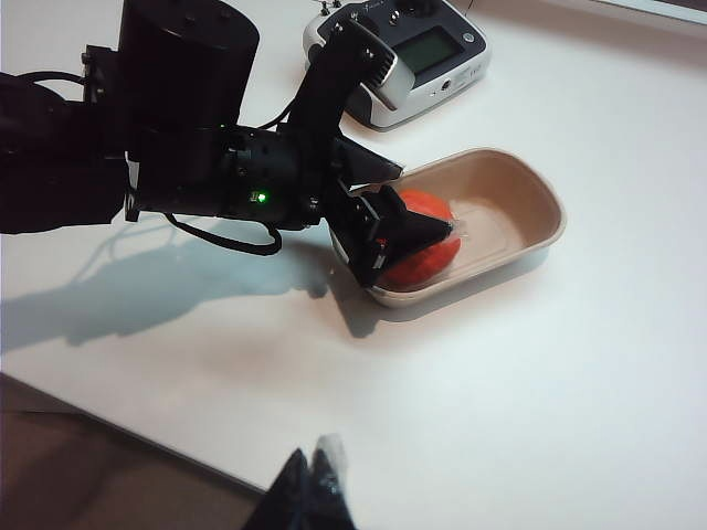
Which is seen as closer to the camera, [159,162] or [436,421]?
[159,162]

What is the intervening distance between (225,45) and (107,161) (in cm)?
8.2

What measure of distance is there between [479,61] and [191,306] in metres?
0.386

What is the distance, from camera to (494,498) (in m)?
0.334

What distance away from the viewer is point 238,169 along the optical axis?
0.931 feet

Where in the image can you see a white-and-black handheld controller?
(402, 49)

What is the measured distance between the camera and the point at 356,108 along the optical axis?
20.29 inches

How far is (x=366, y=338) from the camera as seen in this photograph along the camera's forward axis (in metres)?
0.394

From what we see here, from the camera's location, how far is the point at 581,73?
0.581 metres

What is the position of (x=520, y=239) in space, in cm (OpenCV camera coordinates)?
(14.2, -2.2, 44.4)

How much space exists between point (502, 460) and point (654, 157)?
0.355m

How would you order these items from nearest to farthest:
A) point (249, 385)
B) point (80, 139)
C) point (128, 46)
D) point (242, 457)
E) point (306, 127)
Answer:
point (128, 46)
point (80, 139)
point (306, 127)
point (242, 457)
point (249, 385)

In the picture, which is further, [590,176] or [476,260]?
[590,176]

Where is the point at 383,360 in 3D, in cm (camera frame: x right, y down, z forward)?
(1.8, 7.4, 38.4)

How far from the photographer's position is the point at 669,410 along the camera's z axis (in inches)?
14.55

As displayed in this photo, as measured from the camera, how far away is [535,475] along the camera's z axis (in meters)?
0.343

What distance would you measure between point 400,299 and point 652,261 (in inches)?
9.37

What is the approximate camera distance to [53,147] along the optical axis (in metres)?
0.233
